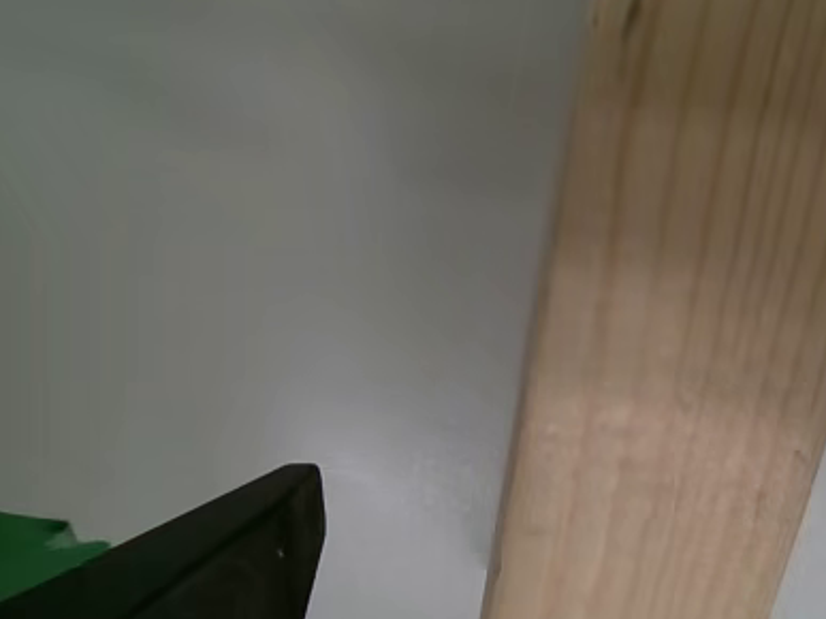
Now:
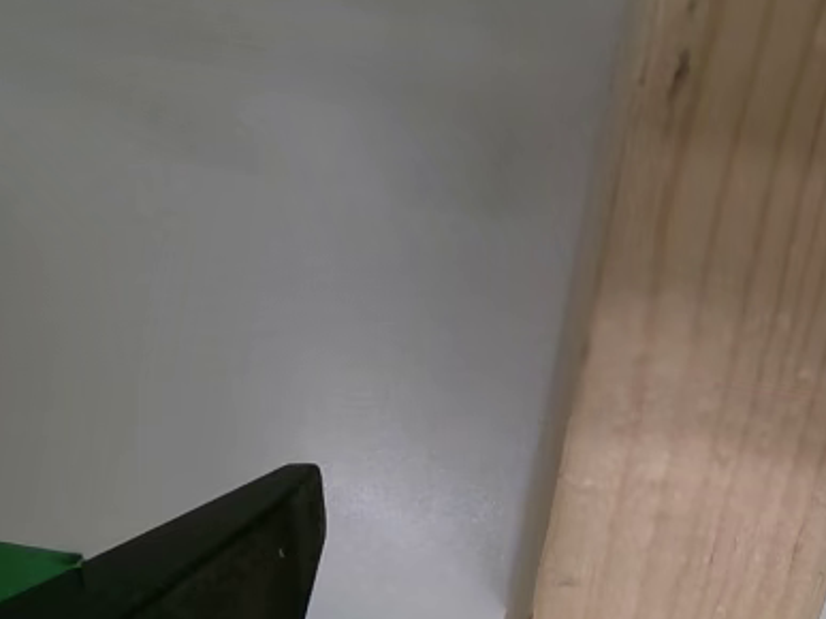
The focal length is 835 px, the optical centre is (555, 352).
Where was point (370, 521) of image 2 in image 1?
[353, 487]
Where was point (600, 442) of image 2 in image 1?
[563, 389]
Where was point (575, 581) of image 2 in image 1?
[541, 530]
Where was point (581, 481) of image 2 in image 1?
[545, 428]
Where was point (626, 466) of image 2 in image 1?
[589, 413]
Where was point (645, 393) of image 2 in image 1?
[606, 339]
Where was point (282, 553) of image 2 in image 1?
on the gripper
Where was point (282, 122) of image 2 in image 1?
[256, 85]
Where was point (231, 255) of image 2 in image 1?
[208, 220]
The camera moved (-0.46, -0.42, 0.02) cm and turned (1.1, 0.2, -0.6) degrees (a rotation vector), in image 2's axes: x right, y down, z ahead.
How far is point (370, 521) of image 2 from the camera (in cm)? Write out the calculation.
Same point in image 1: (353, 487)
Lens distortion: small
Corrected for the turn = (353, 487) rotated by (-1.1, -0.2, 0.6) degrees = (348, 501)
Parallax in x = 348 − 370 = -22 px
Pixels from centre = 348 − 555 = -207 px
Depth = (focal length × move right − pixels from centre × move ahead) / parallax = (835 × (-0.46) − (-207) × 0.02) / (-22) = (-384.1 − (-4.14)) / (-22) = -379.96 / (-22) = 17.3 cm
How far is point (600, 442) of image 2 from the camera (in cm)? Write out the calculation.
Same point in image 1: (563, 389)
Lens distortion: small
Corrected for the turn = (563, 389) rotated by (-1.1, -0.2, 0.6) degrees = (560, 405)
Parallax in x = 560 − 600 = -40 px
Pixels from centre = 560 − 555 = 5 px
Depth = (focal length × move right − pixels from centre × move ahead) / parallax = (835 × (-0.46) − 5 × 0.02) / (-40) = (-384.1 − 0.1) / (-40) = -384.2 / (-40) = 9.6 cm
